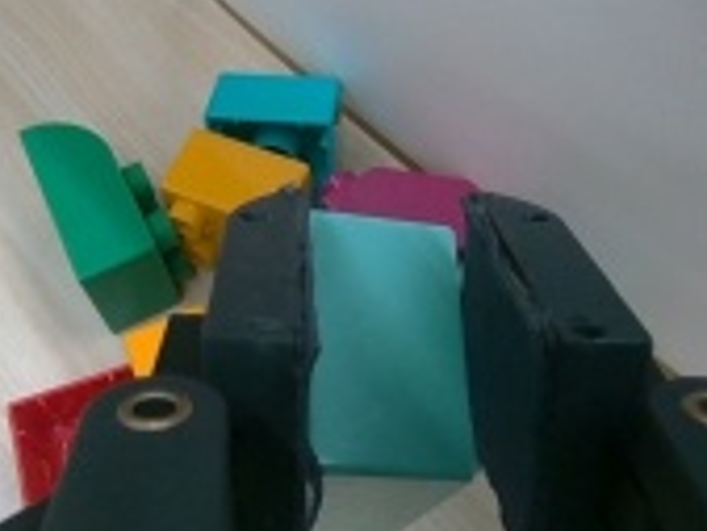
Which has the lower depth value, the surface at <692, 403> or the surface at <73, 39>?
The surface at <692, 403>.
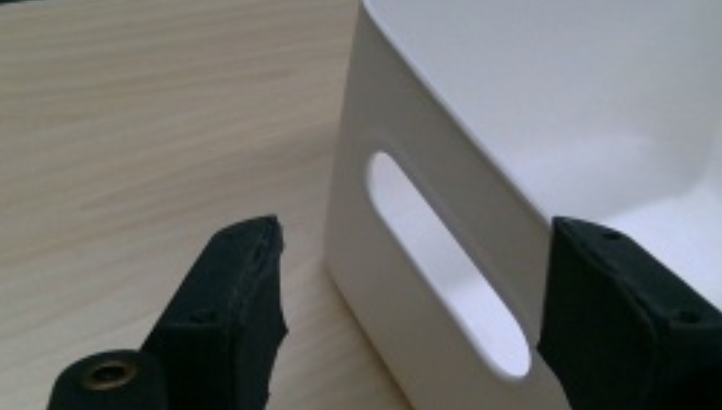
Which has the lower depth value, the surface at <691, 125> or the surface at <428, 365>?
The surface at <428, 365>.
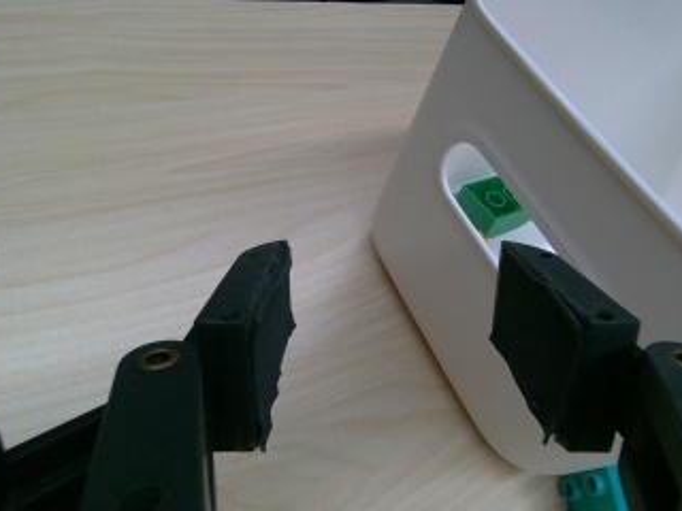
Which has the lower depth value, the surface at <602, 429> or the surface at <448, 373>?
The surface at <602, 429>.
